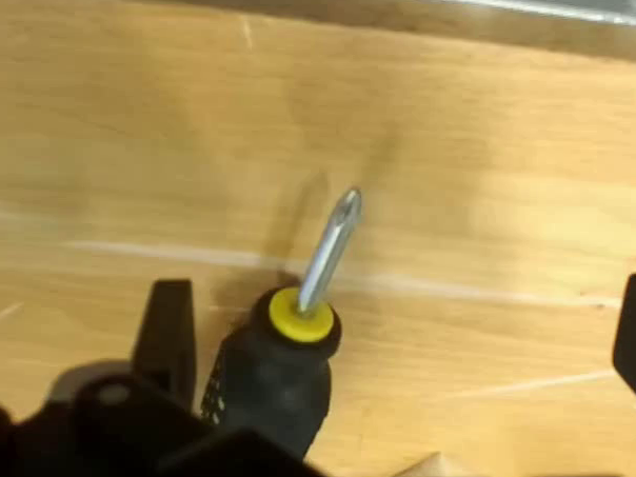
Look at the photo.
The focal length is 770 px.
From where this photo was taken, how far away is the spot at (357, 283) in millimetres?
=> ~232 mm
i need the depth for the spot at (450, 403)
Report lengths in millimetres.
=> ~265 mm
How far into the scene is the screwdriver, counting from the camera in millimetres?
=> ~215 mm
